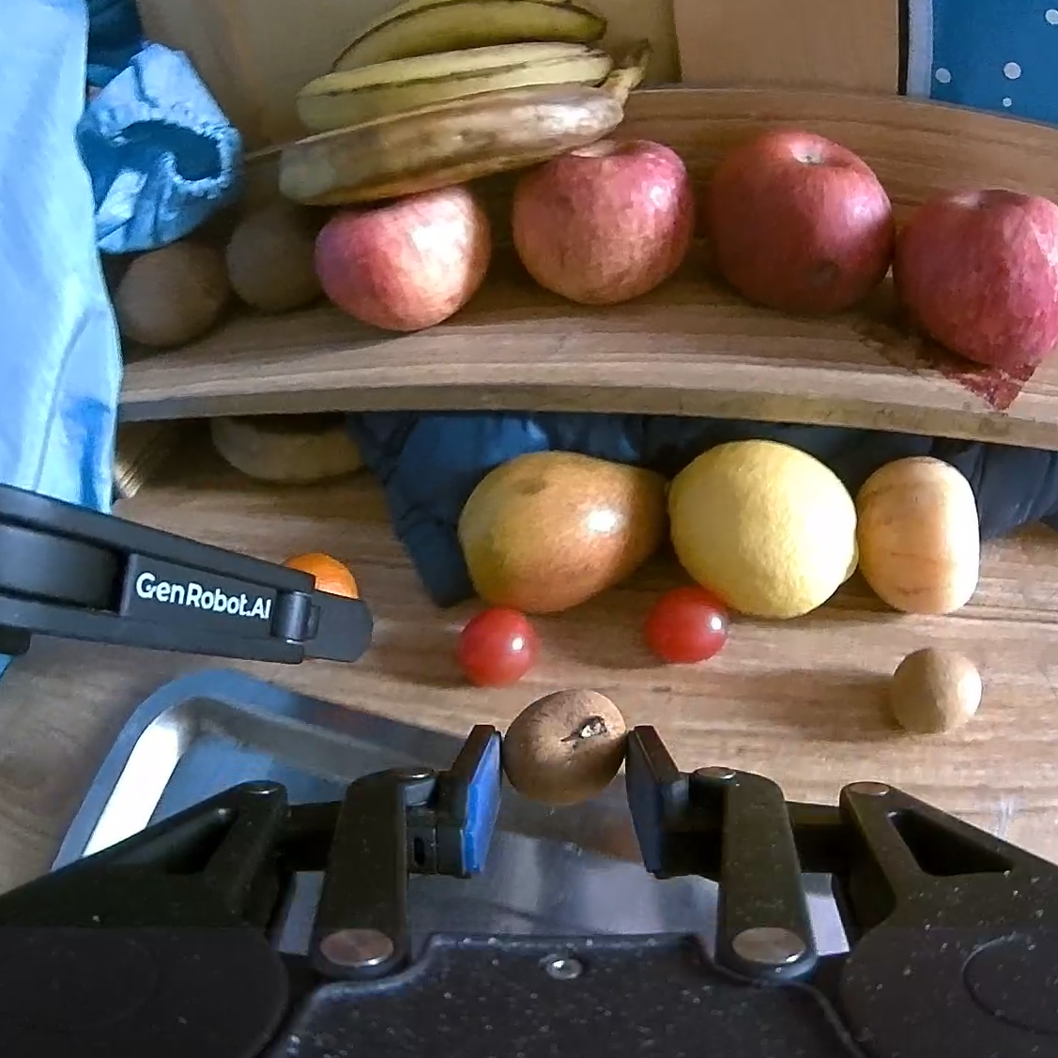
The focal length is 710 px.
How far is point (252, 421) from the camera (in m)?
0.290
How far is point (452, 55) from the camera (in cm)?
19.4
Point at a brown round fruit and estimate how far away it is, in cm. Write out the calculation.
Location: (563, 748)
Edge pixels: (555, 804), (573, 689)
Size in the image = √((573 - 555)² + (804 - 689)²) = 116 px
True size ≈ 2.3 cm
Distance from the camera = focal length × true size / size in the image = 710 × 2.3 / 116 = 14.1 cm
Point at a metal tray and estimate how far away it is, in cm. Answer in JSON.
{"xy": [200, 737], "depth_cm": 22.1}
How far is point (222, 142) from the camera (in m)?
0.230
